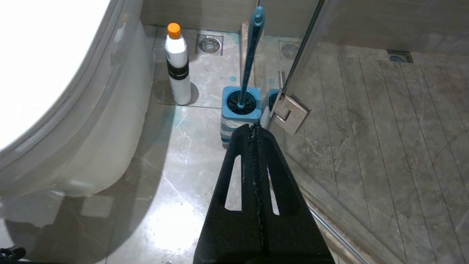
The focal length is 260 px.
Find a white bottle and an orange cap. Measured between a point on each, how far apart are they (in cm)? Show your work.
White bottle: pixel (177, 55), depth ≈ 62.3 cm
Orange cap: pixel (173, 27), depth ≈ 59.4 cm
Offset in the image plane ≈ 5.3 cm
Depth offset = 62.3 - 59.4 = 2.9 cm
Distance = √(offset in the image plane² + depth offset²) = √(5.3² + 2.9²) = 6.0 cm
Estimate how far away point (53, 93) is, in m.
0.313
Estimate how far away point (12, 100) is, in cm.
30.8
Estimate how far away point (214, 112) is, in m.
0.780
